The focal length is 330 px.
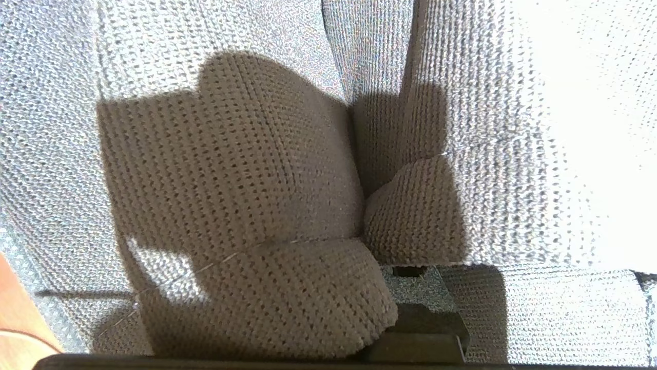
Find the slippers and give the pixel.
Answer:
[231,180]

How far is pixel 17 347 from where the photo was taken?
55.9 cm

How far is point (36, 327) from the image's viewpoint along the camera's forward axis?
557 millimetres

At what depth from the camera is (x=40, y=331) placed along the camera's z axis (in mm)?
557
